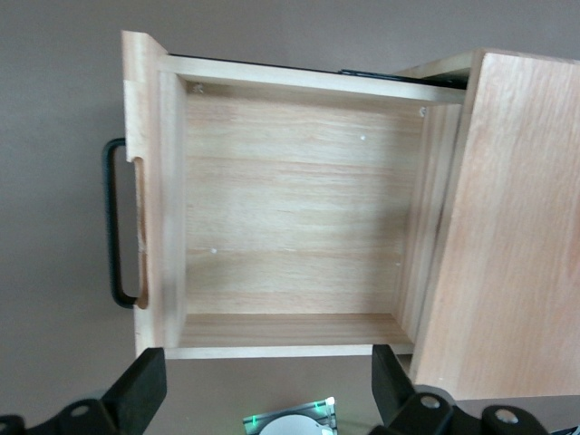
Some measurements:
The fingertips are 45.7 cm off the table.
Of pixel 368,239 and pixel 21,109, pixel 368,239 is higher.
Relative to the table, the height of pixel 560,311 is 32.6 cm.
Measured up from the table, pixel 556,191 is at 32.8 cm.
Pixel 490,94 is 33.0 cm above the table.
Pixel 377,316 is 21.7 cm above the table.
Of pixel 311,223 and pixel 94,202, pixel 94,202 is lower.
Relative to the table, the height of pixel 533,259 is 32.7 cm.
